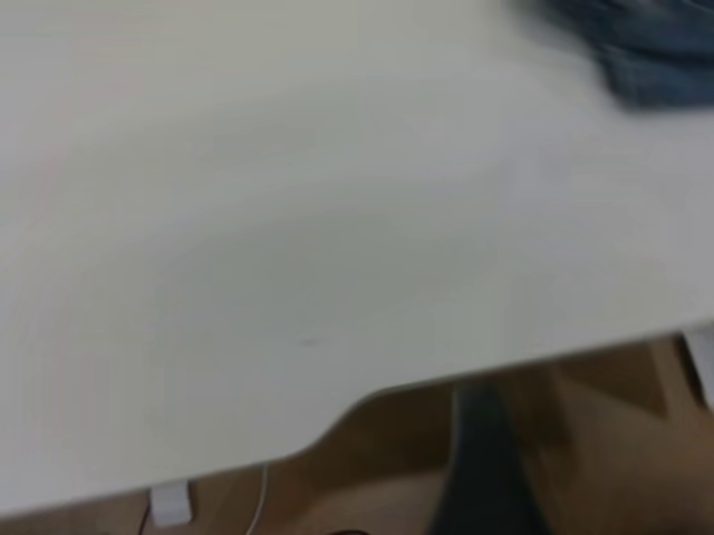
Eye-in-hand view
The point at [78, 371] lies at roughly 36.0 centimetres from the camera.
The point at [58, 230] lies at roughly 39.5 centimetres from the camera.
The point at [131, 143] lies at roughly 41.6 centimetres from the camera.
